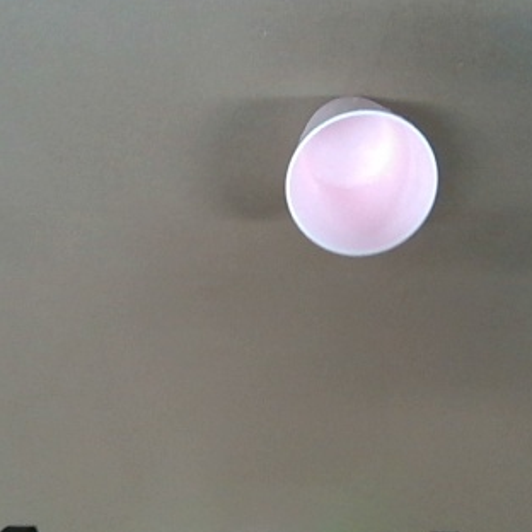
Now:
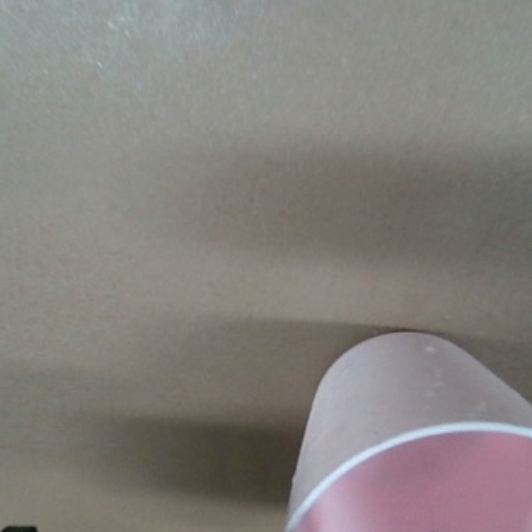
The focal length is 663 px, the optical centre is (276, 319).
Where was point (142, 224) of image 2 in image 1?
[205, 50]
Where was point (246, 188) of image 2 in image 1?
[258, 26]
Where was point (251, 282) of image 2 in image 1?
[264, 77]
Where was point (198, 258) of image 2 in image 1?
[236, 67]
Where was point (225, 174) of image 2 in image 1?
[247, 19]
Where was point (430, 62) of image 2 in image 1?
out of view
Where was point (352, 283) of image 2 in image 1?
[317, 74]
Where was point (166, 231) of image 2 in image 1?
[218, 53]
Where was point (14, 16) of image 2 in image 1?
out of view
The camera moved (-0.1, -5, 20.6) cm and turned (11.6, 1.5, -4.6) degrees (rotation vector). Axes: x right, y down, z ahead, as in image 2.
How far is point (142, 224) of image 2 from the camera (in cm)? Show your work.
Match in image 1: (205, 50)
Lens distortion: small
Corrected for the turn = (205, 50) rotated by (-11.6, -1.5, 4.6) degrees = (207, 191)
Disparity in x = 207 - 142 = 65 px
Pixels from centre = 207 - 276 = -69 px
Depth = (focal length · move right - pixels from centre · move ahead) / disparity = (663 · (-0.1) - (-69) · 20.6) / 65 = (-66.3 - (-1421.4)) / 65 = 1355.1 / 65 = 20.8 cm
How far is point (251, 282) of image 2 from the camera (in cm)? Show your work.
Match in image 1: (264, 77)
Lens distortion: small
Corrected for the turn = (264, 77) rotated by (-11.6, -1.5, 4.6) degrees = (261, 219)
Disparity in y = 219 - 282 = -63 px
Pixels from centre = 219 - 319 = -100 px
Depth = (focal length · move down - pixels from centre · move ahead) / disparity = (663 · (-5) - (-100) · 20.6) / (-63) = (-3315 - (-2060)) / (-63) = -1255 / (-63) = 19.9 cm
